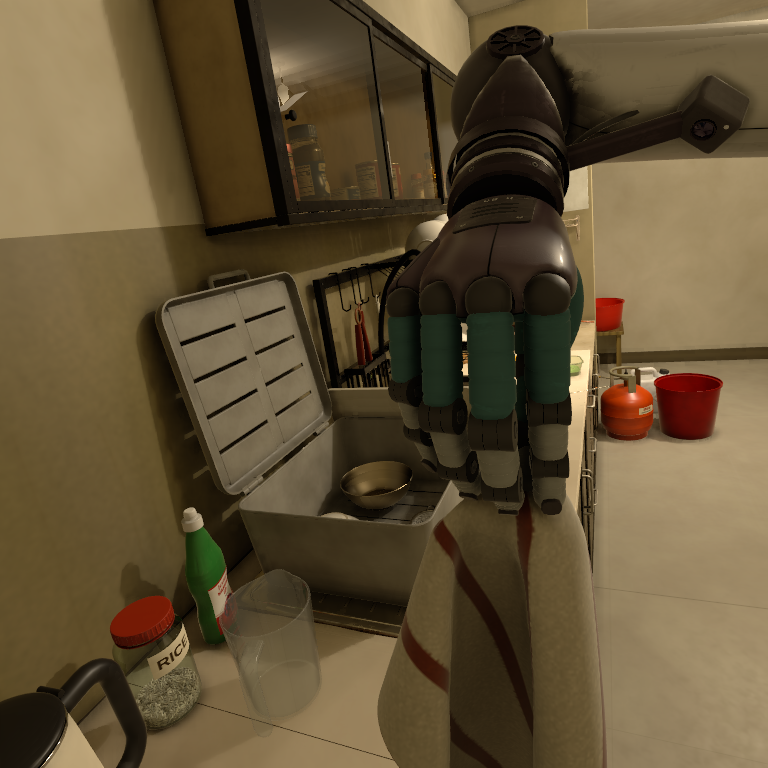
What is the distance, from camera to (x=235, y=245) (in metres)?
1.051

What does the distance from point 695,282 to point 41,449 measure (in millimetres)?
4698

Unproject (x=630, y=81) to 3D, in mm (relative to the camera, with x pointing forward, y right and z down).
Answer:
(275, 131, -160)

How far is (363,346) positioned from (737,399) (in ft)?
10.606

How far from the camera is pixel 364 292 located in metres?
1.607

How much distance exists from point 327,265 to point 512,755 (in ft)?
3.998

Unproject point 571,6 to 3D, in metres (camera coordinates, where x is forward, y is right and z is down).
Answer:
(2.734, 0.988, -1.989)

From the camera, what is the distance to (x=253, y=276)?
110.3cm

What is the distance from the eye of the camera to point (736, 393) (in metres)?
3.610

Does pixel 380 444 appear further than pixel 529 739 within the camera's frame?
Yes

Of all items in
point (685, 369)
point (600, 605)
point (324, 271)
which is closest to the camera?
point (324, 271)

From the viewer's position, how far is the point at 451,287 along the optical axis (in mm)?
198

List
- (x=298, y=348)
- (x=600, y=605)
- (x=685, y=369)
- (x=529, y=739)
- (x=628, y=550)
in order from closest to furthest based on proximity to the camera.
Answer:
1. (x=529, y=739)
2. (x=298, y=348)
3. (x=600, y=605)
4. (x=628, y=550)
5. (x=685, y=369)

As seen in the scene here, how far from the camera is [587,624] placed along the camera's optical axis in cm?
23.6

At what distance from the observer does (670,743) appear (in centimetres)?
141.5

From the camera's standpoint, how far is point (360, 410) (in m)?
1.258

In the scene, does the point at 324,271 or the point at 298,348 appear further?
the point at 324,271

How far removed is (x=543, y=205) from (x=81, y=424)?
721 millimetres

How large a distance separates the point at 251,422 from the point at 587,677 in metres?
0.853

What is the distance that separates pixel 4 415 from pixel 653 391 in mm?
3582

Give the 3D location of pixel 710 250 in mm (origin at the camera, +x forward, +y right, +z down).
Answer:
(4097, 2578, -1054)

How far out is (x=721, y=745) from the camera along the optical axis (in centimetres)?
139.1

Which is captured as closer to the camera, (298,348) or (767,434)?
(298,348)
